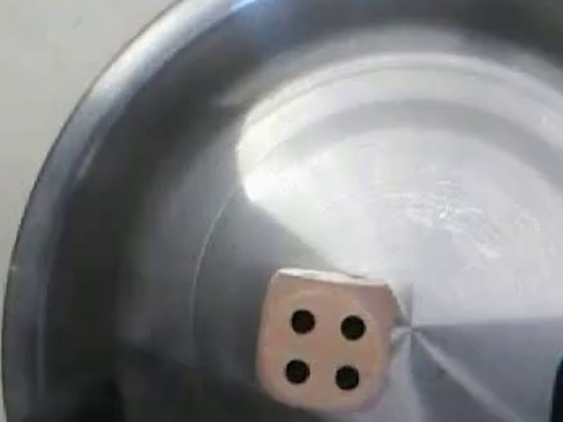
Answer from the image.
Find the distance between pixel (299,104) and the camera. Report lengths in cm. Digits only.
21.2
What's the camera depth reading for pixel (508,263), in cm? Digits only.
21.0
Quick one: depth of pixel (416,331), in cm? Digits only.
21.1
For this image, is pixel (419,80) less than 8.6 cm away from the camera? Reply YES or NO.
NO
What is the depth value of pixel (73,364), in cm? Digits only.
18.8
Depth of pixel (312,28) from the viewer, in cm? Digits only.
20.0
